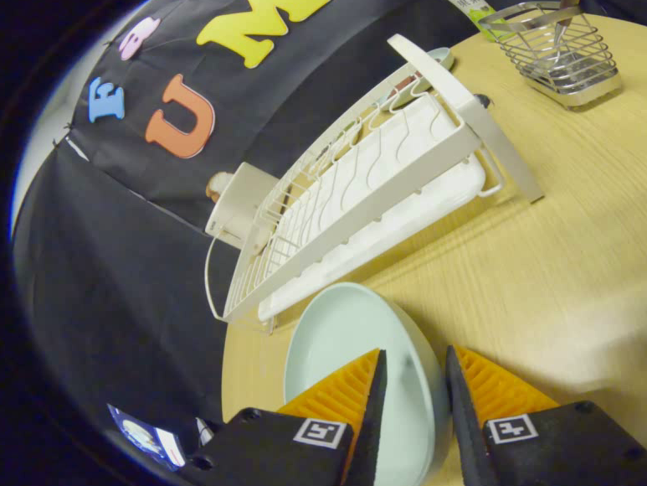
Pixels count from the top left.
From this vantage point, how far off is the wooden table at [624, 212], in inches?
Approximately 2.9 inches
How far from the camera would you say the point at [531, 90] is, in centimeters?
Approximately 17.3 centimeters
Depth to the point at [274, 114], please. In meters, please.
Approximately 0.723 meters
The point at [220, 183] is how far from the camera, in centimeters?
Approximately 61.6 centimeters
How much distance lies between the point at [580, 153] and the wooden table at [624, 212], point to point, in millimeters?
Approximately 65 millimeters
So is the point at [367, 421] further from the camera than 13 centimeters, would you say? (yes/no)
No
